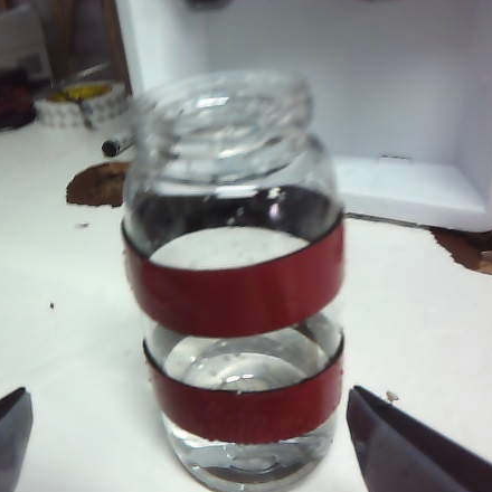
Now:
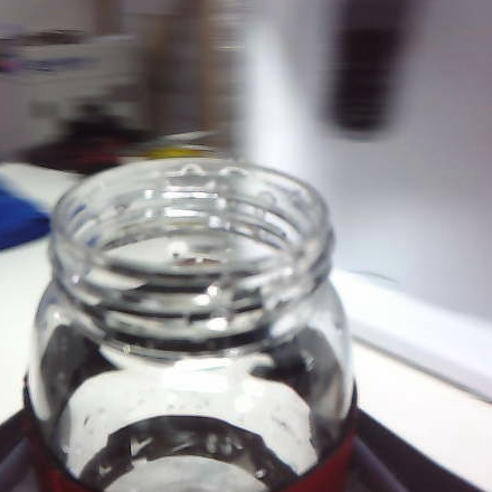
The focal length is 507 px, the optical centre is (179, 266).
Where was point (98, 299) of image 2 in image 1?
moved
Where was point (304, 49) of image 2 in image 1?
out of view
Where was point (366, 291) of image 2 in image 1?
hidden
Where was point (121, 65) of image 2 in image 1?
[27, 37]
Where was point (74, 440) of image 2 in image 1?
moved
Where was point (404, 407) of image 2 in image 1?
hidden
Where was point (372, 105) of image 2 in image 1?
out of view
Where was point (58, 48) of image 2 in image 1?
out of view
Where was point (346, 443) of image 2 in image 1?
on the gripper
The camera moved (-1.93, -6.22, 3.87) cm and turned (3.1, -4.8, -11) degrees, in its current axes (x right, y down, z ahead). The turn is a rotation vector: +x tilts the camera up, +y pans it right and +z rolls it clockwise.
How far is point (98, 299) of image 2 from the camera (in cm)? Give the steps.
In image 1: it moved, so can't triangulate
Depth by eye ≈ 7.9 cm
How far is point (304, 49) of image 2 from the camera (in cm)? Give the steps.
In image 1: out of view, so can't triangulate
Depth by eye ≈ 30.1 cm
